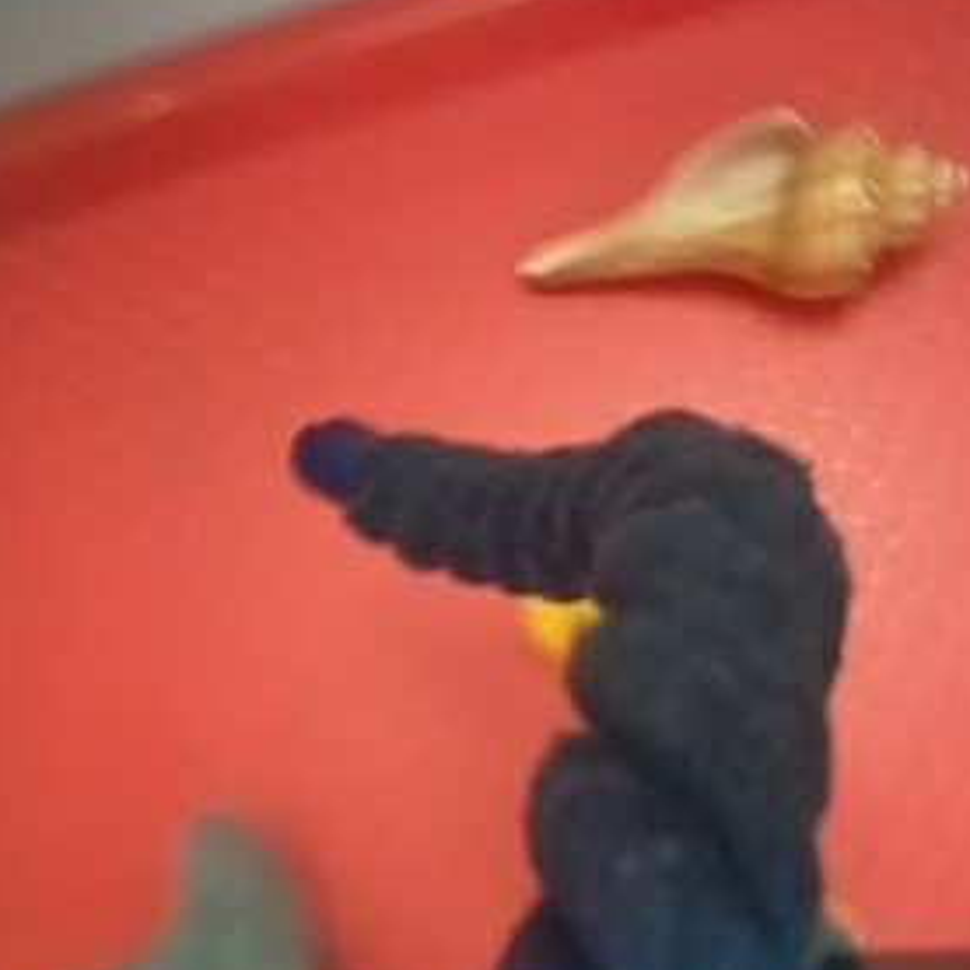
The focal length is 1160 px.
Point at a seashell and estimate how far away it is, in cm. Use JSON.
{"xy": [786, 208], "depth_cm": 22.0}
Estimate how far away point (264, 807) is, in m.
0.236
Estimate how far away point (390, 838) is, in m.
0.235
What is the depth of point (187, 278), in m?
0.242
